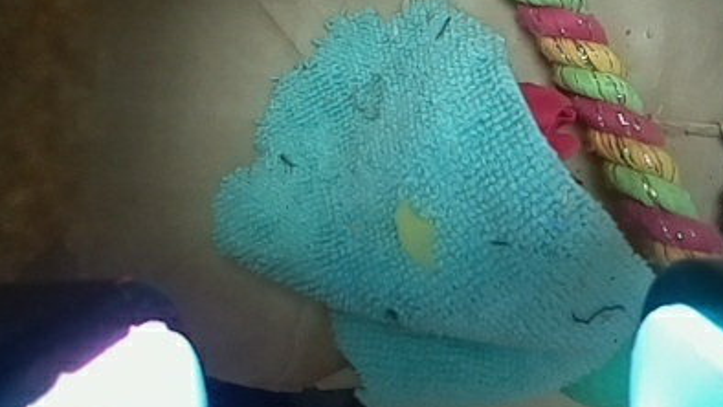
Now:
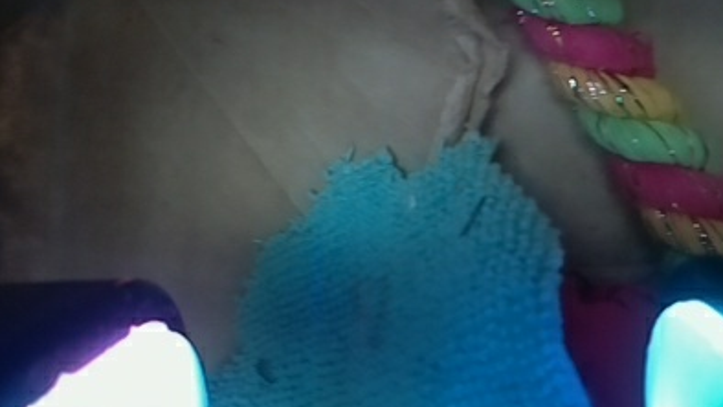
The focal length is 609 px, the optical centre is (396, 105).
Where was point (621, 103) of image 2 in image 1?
out of view
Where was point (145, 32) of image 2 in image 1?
out of view
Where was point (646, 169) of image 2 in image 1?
[545, 10]
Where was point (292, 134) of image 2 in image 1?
[300, 0]
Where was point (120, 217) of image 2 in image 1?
[157, 69]
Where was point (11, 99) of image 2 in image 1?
out of view
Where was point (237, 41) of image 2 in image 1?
out of view
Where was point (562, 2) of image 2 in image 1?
out of view
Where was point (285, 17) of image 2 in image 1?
out of view
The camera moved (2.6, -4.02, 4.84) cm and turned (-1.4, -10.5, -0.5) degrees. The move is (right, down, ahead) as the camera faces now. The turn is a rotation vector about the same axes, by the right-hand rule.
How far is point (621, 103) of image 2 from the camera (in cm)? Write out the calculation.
Match in image 1: out of view, so can't triangulate
Estimated depth ≈ 10.3 cm
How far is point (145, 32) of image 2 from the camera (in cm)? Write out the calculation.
Match in image 1: out of view, so can't triangulate
Estimated depth ≈ 12.9 cm
